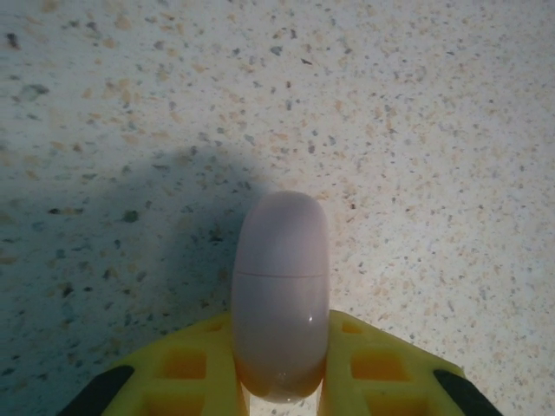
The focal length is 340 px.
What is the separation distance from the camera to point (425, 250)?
0.478 ft

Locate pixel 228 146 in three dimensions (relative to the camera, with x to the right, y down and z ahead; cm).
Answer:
(-1.5, -1.9, 10.3)

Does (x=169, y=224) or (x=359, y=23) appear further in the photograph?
(x=359, y=23)

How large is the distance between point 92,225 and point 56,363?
1.32 inches

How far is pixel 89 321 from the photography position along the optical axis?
83mm

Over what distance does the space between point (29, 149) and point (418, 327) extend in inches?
5.85

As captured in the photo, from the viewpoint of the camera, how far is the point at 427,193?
0.483 ft

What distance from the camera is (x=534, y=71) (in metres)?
0.198

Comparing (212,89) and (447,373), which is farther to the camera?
(212,89)

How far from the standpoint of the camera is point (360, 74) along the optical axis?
130 mm

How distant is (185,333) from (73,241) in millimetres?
37

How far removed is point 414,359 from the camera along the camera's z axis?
6.4 centimetres

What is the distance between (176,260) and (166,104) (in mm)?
44

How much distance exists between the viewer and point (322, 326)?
0.217 ft

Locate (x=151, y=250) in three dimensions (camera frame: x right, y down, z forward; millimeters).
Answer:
(-34, 12, 91)

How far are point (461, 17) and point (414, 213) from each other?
0.340ft

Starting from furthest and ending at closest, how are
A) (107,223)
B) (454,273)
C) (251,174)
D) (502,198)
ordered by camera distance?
1. (502,198)
2. (454,273)
3. (251,174)
4. (107,223)

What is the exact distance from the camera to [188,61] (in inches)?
3.83

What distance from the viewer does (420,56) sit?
14.8 cm

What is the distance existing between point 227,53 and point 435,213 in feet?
0.360

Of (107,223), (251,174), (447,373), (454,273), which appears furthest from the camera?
(454,273)

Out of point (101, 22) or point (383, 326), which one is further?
point (383, 326)

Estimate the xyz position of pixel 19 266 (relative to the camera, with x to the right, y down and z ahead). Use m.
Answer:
(-0.059, 0.014, 0.077)
